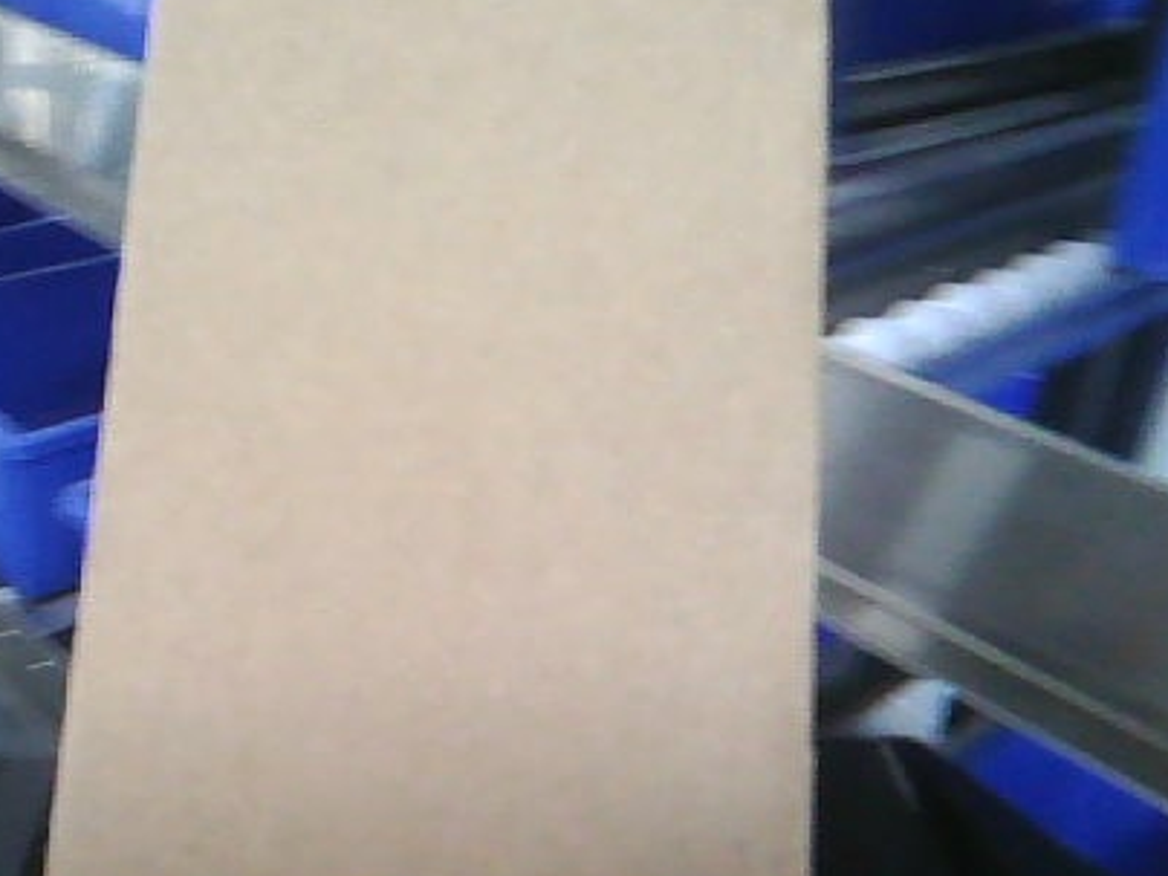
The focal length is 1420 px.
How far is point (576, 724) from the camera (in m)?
0.089
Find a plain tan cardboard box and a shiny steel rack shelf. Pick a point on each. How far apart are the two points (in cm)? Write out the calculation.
Plain tan cardboard box: at (455, 469), depth ~ 9.2 cm
Shiny steel rack shelf: at (1091, 570), depth ~ 45.4 cm
Offset in the image plane ~ 21.9 cm
Depth offset = 45.4 - 9.2 = 36.2 cm
Straight-line distance = sqrt(offset in the image plane**2 + depth offset**2) = sqrt(21.9**2 + 36.2**2) = 42.3 cm
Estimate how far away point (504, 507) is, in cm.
9.1
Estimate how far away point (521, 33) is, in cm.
9.5
